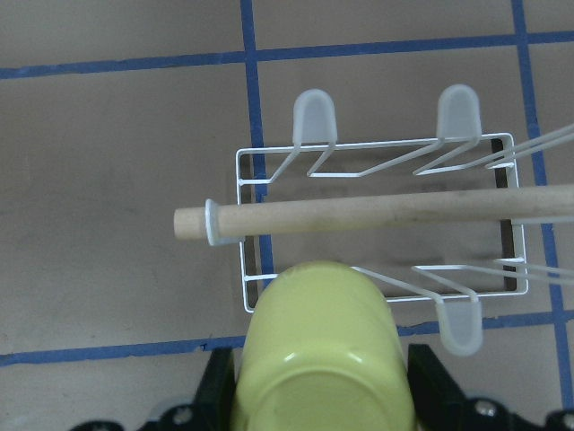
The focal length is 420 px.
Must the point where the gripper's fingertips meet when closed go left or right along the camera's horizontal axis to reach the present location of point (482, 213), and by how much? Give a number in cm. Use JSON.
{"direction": "right", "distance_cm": 7.0}

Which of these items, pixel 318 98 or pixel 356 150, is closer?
pixel 318 98

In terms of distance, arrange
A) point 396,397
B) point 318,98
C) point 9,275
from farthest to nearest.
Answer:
point 9,275 → point 318,98 → point 396,397

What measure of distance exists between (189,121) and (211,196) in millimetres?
66

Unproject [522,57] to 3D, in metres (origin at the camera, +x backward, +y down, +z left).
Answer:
(-0.357, -0.137, -0.202)

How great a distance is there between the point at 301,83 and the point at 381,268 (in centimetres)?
17.0

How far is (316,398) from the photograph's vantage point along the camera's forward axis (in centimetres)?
12.8

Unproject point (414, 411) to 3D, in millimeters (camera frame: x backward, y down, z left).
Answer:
(-139, 65, -42)

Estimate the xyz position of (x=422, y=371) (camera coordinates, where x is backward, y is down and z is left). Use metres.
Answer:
(-0.134, 0.050, -0.044)

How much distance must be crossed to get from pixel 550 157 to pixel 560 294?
117 millimetres

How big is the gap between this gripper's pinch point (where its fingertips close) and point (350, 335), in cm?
3.0

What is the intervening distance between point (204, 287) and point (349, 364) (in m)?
0.235

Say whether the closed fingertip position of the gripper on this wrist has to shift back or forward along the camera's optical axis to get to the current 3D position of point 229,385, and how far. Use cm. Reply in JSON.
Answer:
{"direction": "back", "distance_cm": 2.2}

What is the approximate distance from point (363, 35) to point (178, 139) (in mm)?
181

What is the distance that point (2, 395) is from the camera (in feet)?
1.110

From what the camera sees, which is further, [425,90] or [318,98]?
[425,90]

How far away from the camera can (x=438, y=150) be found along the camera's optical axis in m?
0.352

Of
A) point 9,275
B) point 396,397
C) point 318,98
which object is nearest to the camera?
point 396,397

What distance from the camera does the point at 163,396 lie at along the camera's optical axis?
0.341 m

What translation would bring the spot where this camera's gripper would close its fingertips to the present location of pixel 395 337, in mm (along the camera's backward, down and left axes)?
(-1, -11, -29)

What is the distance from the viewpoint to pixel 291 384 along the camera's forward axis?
0.421 ft

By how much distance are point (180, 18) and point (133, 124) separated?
99 mm

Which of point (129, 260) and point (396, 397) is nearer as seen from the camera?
point (396, 397)

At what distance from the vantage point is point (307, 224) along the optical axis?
0.176 m

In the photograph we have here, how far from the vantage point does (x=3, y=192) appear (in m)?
0.345

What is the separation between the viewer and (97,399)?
0.340 metres

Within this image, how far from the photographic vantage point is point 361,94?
0.354 meters
